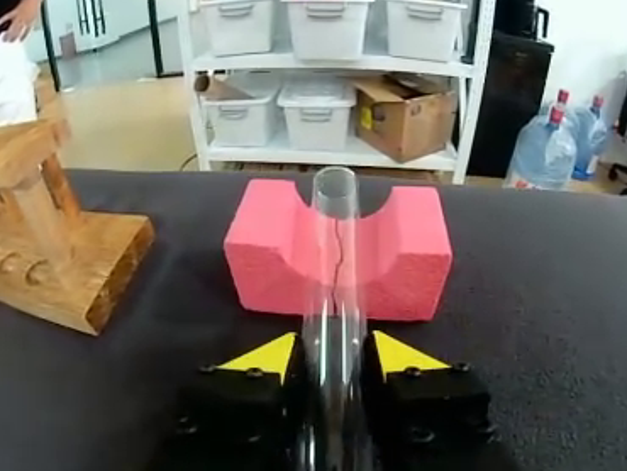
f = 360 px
The distance of the test tube seen at (332, 302) from the foam block seen at (400, 256) is about 0.027 metres.
Taking the test tube seen at (332, 302) as the reference, the surface at (599, 282) is farther away by 0.030 metres.
The depth of the foam block seen at (400, 256) is 0.118 metres.
Taking the surface at (505, 404) as the reference, the surface at (477, 317) is farther away by 0.032 metres.
From the viewpoint, the surface at (63, 26) is farther than the surface at (82, 383) by approximately 2.815 metres.
